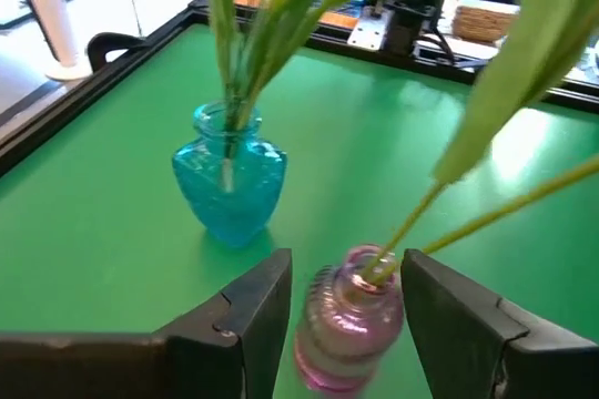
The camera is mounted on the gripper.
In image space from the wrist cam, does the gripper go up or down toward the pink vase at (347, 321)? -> down
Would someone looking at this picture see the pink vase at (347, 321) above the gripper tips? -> no
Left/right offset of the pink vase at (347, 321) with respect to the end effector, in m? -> right by 0.009 meters
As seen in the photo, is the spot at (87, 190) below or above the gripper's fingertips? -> above
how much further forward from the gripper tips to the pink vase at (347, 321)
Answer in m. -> 0.051 meters
